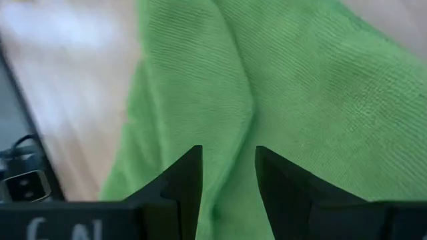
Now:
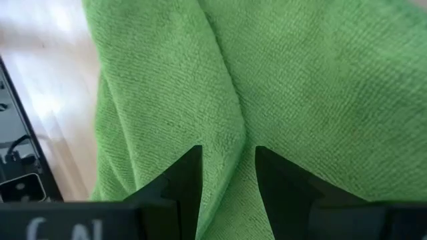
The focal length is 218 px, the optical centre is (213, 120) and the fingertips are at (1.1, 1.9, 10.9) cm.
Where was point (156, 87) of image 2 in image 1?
[186, 73]
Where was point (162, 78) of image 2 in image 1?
[192, 66]
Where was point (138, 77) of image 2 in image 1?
[173, 65]
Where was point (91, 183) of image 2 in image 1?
[102, 175]
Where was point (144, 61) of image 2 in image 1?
[179, 54]
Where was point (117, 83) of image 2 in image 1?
[156, 70]
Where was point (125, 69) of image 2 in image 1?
[163, 59]
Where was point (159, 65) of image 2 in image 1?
[191, 57]
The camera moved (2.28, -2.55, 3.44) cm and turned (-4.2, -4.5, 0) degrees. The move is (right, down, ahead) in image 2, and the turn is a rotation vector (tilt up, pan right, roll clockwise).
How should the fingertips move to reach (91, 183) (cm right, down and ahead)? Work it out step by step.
Same point in image 1: (102, 175)
Lens distortion: small
With the camera's turn undone = (102, 175) rotated by (4.2, 4.5, 0) degrees = (124, 157)
Parallax in x = 124 − 91 = 33 px
Pixels from centre = 124 − 213 = -89 px
Depth = (focal length × move right − pixels from centre × move ahead) / parallax = (218 × 2.28 − (-89) × 3.44) / 33 = (497.04 − (-306.16)) / 33 = 803.2 / 33 = 24.3 cm
Right of the camera = (x − centre x) × depth / focal length = (91 − 213) × 24.3 / 218 = -13.6 cm
Down from the camera = (y − centre y) × depth / focal length = (183 − 120) × 24.3 / 218 = 7.0 cm
From the fingertips = (right, down, depth) − fingertips = (-13.6, 7.0, 24.3) − (1.1, 1.9, 10.9) = (-14.7, 5.1, 13.4) cm
Between the fingers? no
